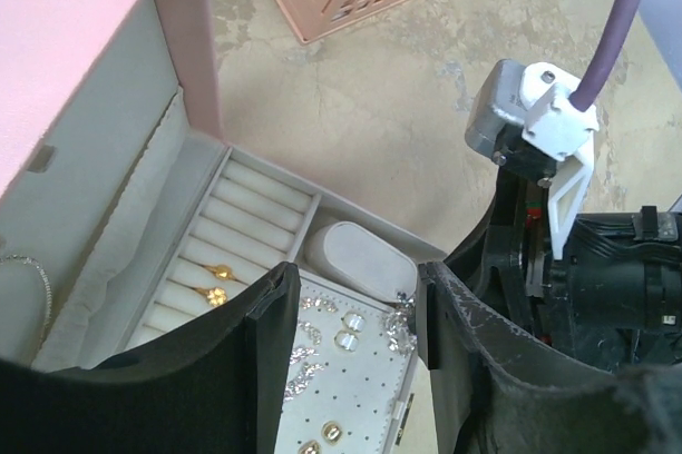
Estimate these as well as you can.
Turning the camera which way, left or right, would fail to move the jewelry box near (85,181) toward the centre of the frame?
right
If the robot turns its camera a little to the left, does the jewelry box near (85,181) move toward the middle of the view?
yes
